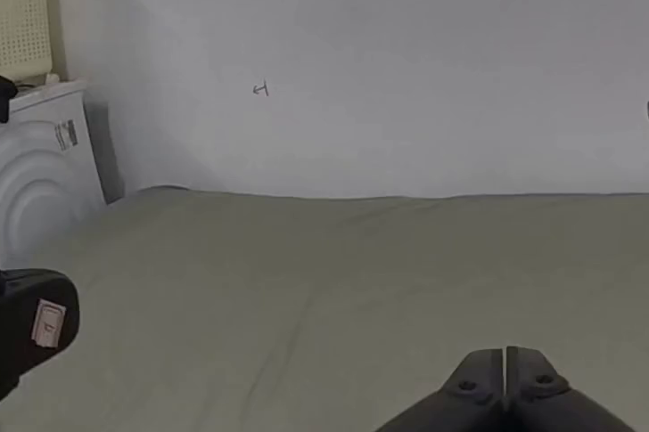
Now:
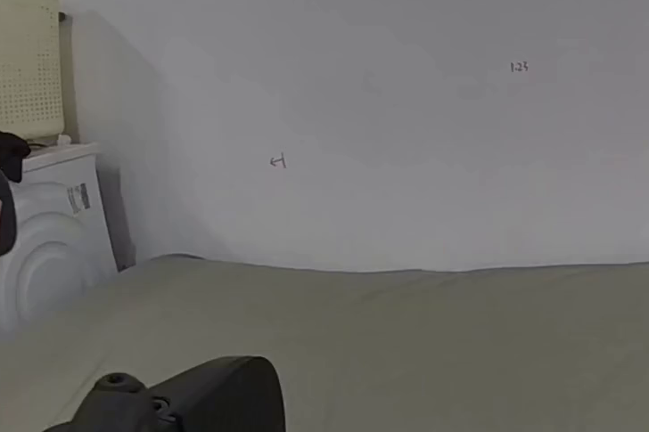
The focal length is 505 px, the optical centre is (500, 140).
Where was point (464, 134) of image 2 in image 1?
[444, 60]
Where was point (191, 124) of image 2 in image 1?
[176, 55]
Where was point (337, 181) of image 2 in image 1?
[319, 107]
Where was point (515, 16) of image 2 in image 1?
out of view
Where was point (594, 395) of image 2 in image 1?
[558, 323]
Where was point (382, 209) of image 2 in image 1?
[364, 135]
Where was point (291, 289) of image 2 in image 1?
[272, 215]
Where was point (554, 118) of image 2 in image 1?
[536, 44]
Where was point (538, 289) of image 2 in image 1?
[515, 216]
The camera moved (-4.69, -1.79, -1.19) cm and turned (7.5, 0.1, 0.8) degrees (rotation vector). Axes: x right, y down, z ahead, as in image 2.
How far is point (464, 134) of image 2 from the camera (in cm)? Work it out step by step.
Same point in image 1: (444, 60)
Lens distortion: small
With the camera's turn undone = (444, 60) rotated by (-7.5, -0.1, -0.8) degrees = (443, 128)
Disparity in x = 443 - 464 = -21 px
Pixels from centre = 443 - 500 = -57 px
Depth = (focal length * move right - pixels from centre * move ahead) / disparity = (505 * (-4.69) - (-57) * (-1.19)) / (-21) = (-2368.45 - 67.83) / (-21) = -2436.28 / (-21) = 116.0 cm
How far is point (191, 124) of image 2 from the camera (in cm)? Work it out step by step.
Same point in image 1: (176, 55)
Lens distortion: too large to triangulate
Depth by eye: about 124.4 cm
